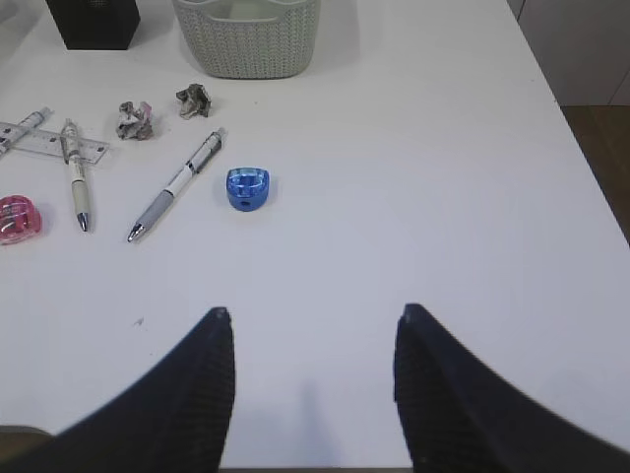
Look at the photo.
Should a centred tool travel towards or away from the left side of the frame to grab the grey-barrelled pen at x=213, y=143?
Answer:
Towards.
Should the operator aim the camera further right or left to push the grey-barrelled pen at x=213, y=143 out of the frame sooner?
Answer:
Right.
